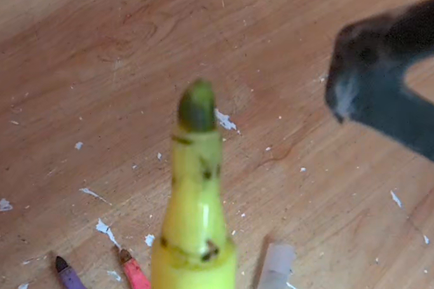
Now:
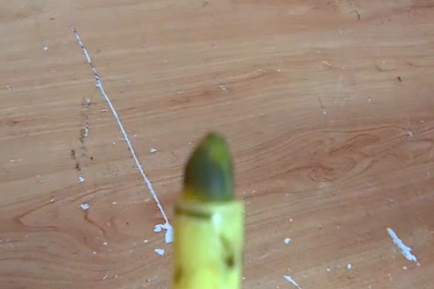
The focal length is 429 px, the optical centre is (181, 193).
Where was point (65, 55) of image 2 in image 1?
out of view
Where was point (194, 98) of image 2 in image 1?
out of view
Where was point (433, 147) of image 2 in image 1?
out of view
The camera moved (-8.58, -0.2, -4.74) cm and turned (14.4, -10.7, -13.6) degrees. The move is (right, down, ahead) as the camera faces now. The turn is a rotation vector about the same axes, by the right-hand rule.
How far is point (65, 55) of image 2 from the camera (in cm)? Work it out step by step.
In image 1: out of view, so can't triangulate
Depth ≈ 32.5 cm
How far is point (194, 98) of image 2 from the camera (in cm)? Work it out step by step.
In image 1: out of view, so can't triangulate
Depth ≈ 33.5 cm
